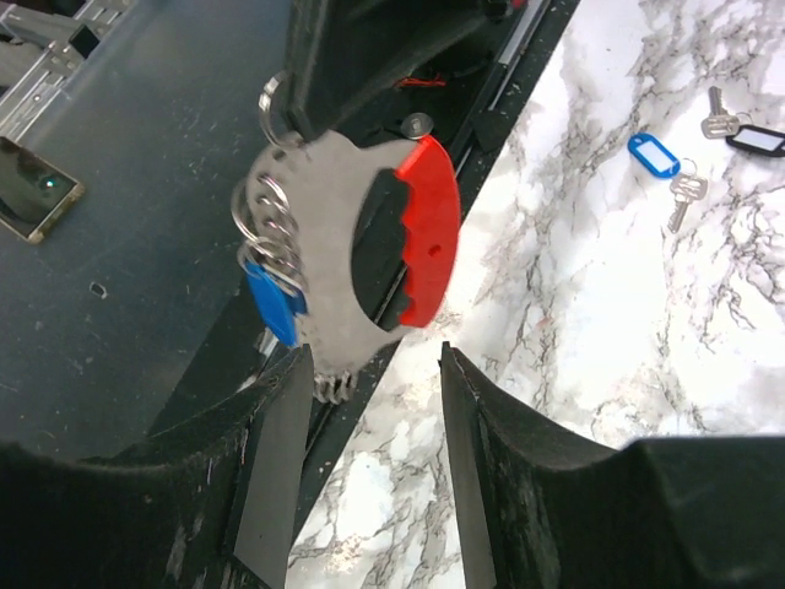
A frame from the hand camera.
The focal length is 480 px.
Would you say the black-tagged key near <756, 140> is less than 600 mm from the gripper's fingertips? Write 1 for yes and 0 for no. 1
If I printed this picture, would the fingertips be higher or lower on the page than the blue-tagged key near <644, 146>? lower
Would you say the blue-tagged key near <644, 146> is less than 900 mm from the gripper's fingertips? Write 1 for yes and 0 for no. 1
